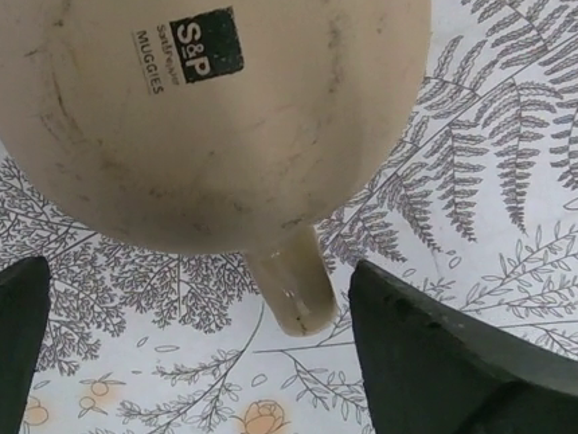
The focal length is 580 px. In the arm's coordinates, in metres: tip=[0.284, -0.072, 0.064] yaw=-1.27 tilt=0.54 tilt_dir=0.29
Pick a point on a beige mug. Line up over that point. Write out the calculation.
Beige mug: pixel (199, 8)
Going straight down, the gripper lands at: (197, 199)
Error right in the picture ≈ 0.001 m
Error up in the picture ≈ 0.065 m
Picture right, in the arm's axes = (cos(yaw), sin(yaw)) = (cos(-1.27), sin(-1.27)) = (0.296, -0.955)
Picture up, in the arm's axes = (-sin(yaw), cos(yaw)) = (0.955, 0.296)
Move = error right × picture right + error up × picture up = 0.001 × (0.296, -0.955) + 0.065 × (0.955, 0.296) = (0.062, 0.018) m
Target = tip + move = (0.284, -0.072) + (0.062, 0.018) = (0.346, -0.054) m
Distance to move = √(0.062² + 0.018²) = 0.065 m
Lined up to begin with (within 0.02 m)? 0.065 ≥ 0.02, so no
